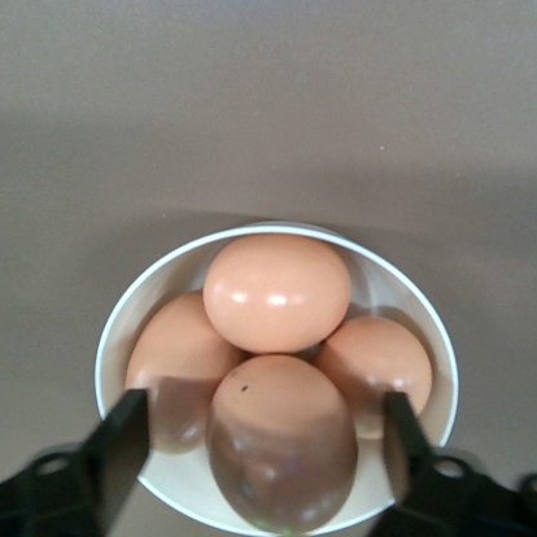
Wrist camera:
Explaining to a person looking back at the camera: is the top egg seen at (278, 289) on their left or right relative to the smooth orange-brown egg seen at (372, 356)?
A. left
B. right

B

If an outpainting tool extended the scene outward past the top egg seen at (278, 289), away from the smooth orange-brown egg seen at (372, 356), which border would grow, left or right?
A. left
B. right

A

